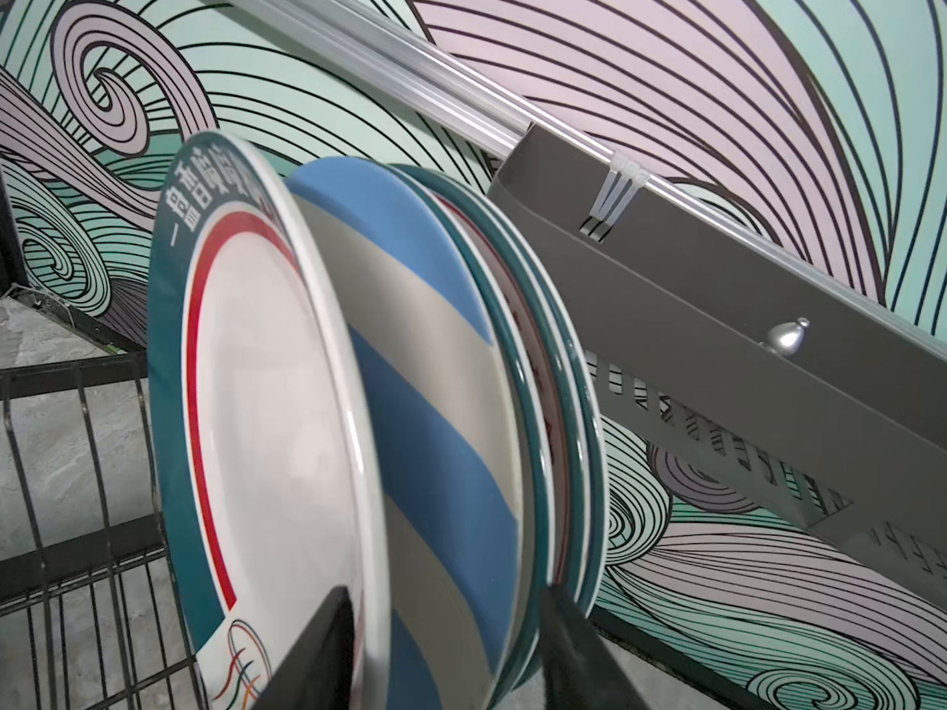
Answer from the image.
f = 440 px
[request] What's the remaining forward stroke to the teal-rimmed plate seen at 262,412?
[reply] About 79 millimetres
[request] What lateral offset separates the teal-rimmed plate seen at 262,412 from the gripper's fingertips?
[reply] 68 millimetres left
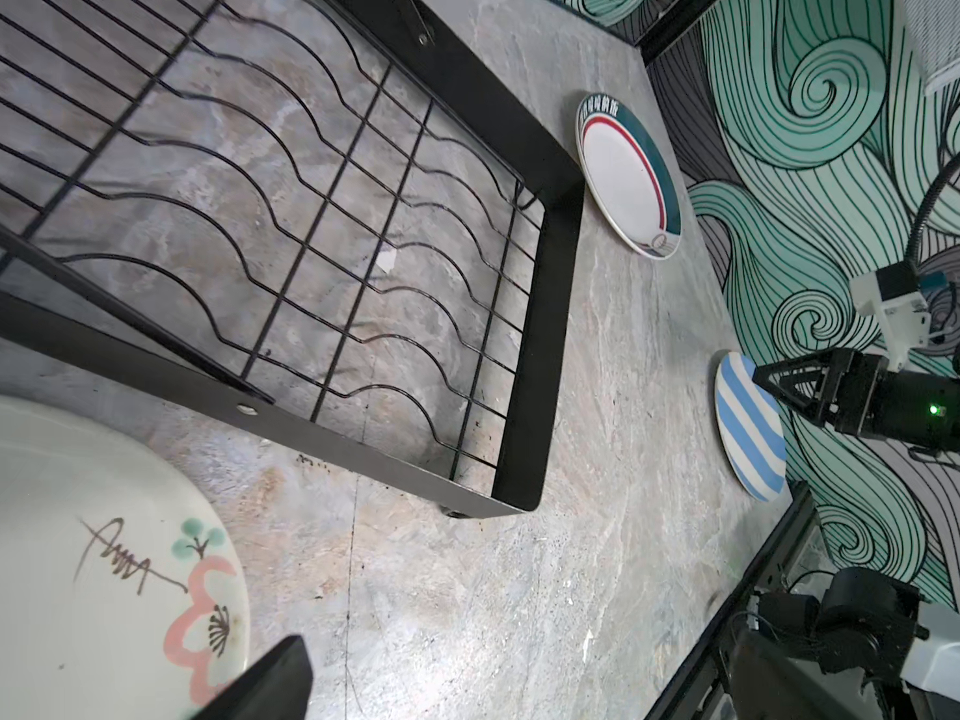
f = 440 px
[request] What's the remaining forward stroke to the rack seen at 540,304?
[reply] About 278 millimetres
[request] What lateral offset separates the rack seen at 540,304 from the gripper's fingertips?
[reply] 19 millimetres right
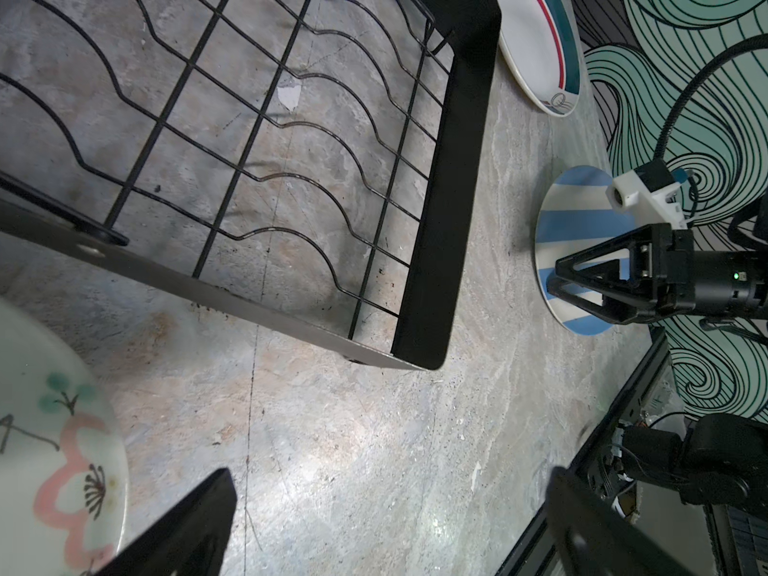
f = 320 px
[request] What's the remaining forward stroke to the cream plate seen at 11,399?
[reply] About 36 millimetres
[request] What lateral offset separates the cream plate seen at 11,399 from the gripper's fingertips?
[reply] 146 millimetres left
